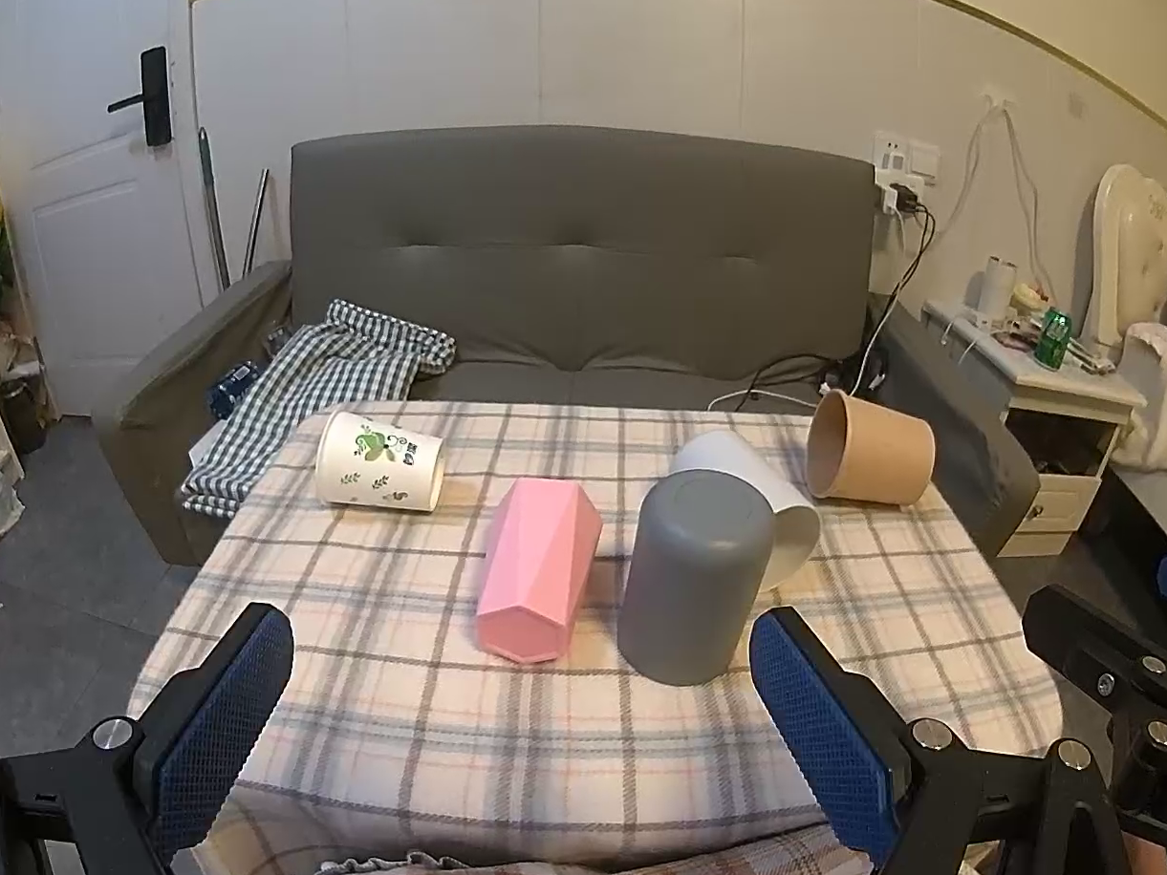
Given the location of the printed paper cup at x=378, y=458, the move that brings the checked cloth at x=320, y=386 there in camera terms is 9.0 inches to the right, 4.3 inches down and 20.8 inches back.
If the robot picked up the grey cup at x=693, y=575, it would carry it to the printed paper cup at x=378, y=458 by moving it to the left in the frame.
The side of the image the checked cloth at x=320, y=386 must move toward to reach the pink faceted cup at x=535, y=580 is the right.
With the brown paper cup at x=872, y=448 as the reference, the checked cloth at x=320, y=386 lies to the left in the picture.
